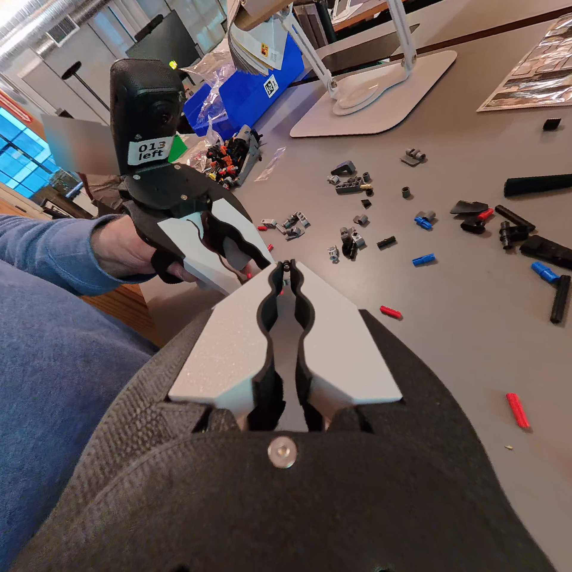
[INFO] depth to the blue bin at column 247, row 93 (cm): 55.6
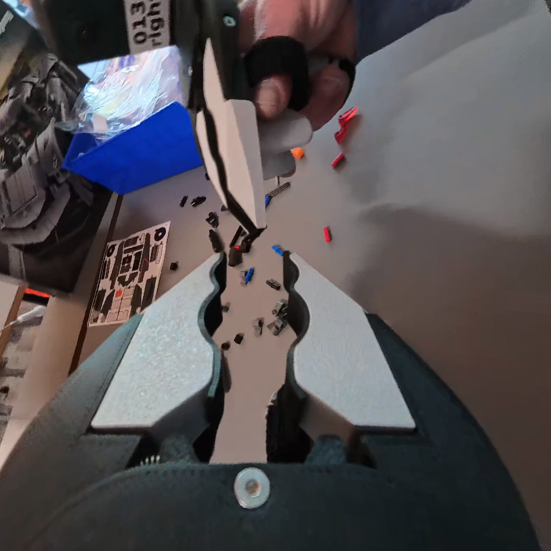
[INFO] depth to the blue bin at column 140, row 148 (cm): 40.0
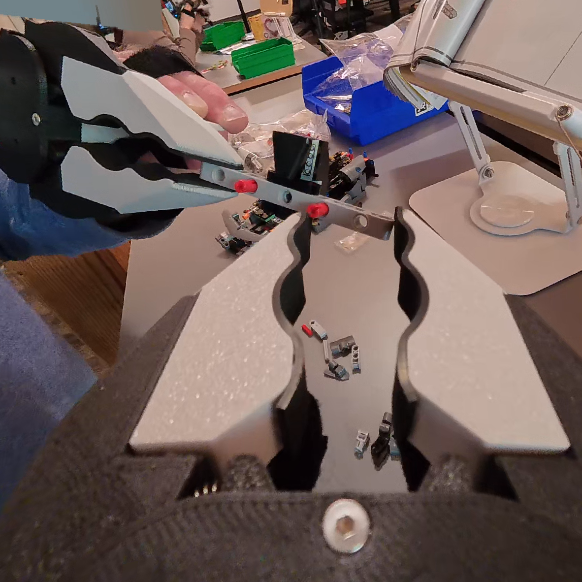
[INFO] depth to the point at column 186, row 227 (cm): 63.0
